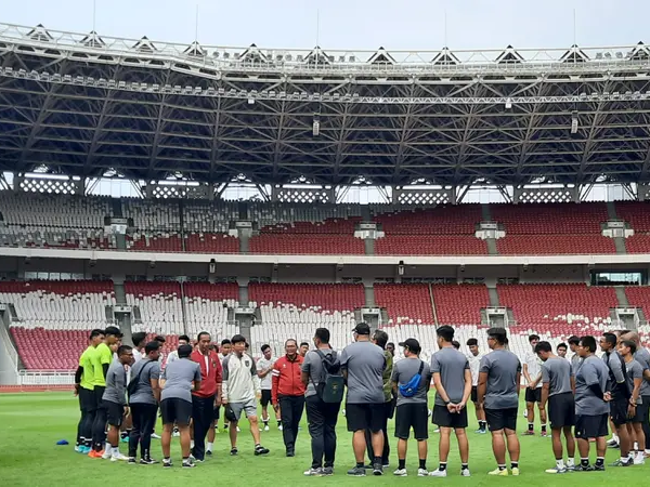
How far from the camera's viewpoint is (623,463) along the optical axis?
1441 centimetres

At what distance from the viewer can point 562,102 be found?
46022mm

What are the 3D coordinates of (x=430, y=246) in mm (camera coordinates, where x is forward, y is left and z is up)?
(58413, -6462, -166)

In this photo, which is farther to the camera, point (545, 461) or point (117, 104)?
point (117, 104)

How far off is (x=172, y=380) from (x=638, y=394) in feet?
23.4

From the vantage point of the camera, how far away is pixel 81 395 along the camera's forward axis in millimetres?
16442

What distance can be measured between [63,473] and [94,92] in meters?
33.7

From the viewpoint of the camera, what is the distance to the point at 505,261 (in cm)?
5730

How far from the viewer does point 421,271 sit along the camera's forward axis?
5999cm

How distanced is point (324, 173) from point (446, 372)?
150 feet

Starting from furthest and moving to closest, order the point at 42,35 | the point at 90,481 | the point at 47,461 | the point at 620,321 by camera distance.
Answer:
the point at 620,321
the point at 42,35
the point at 47,461
the point at 90,481

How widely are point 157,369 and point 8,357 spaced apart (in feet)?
116

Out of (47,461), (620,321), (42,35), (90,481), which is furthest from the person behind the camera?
(620,321)

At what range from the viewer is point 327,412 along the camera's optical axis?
13.8 metres

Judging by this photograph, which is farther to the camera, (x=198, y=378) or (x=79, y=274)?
(x=79, y=274)

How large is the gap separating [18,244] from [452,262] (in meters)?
25.0

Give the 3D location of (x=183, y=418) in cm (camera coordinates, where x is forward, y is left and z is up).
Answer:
(1423, 209, -259)

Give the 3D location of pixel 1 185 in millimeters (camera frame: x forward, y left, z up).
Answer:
(57410, 19146, 3434)

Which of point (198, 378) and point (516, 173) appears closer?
point (198, 378)

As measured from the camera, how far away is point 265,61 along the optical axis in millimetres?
44175

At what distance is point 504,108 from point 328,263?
15163mm

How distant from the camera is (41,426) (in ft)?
71.0

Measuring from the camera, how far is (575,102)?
45.9m
